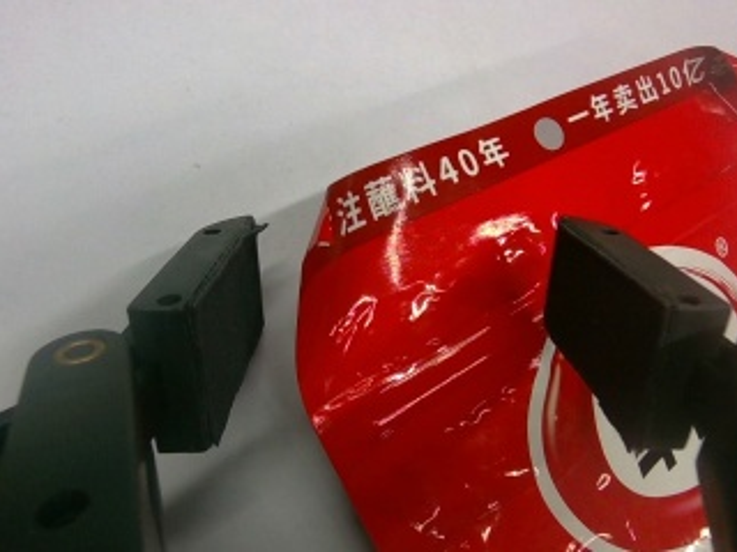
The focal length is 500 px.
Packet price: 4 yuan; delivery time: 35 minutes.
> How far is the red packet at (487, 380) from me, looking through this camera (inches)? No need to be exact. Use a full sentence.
The red packet at (487, 380) is at a depth of 4 inches.
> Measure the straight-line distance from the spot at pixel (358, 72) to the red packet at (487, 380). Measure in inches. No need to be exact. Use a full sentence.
Between the spot at pixel (358, 72) and the red packet at (487, 380), the distance is 3 inches.
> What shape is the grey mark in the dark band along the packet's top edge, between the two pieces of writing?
It is round, like a dot.
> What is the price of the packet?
4 yuan
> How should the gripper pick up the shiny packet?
Grip it gently near an edge so that it doesn't burst or tear.
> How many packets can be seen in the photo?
There is one packet.
